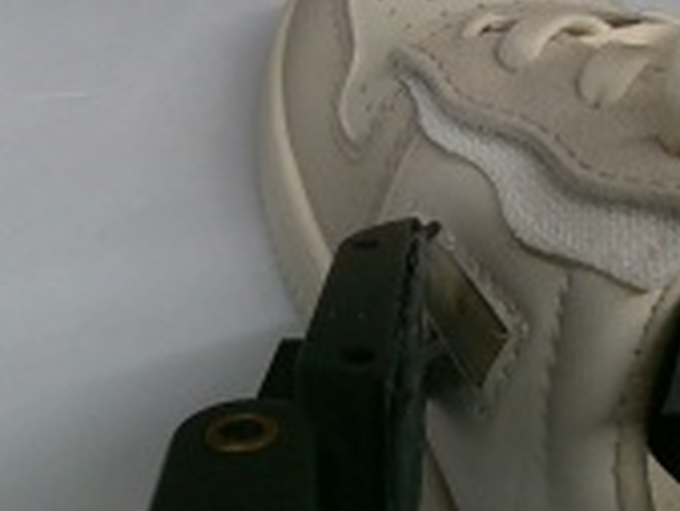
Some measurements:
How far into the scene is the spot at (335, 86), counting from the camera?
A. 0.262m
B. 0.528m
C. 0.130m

C

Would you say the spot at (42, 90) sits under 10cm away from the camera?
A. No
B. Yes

A

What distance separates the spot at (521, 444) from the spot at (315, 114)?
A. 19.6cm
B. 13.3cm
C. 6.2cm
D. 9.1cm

C

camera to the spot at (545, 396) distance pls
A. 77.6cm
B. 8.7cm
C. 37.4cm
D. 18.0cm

B

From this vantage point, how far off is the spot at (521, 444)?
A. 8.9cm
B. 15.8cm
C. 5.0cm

A

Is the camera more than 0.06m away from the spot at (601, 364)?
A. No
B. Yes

B

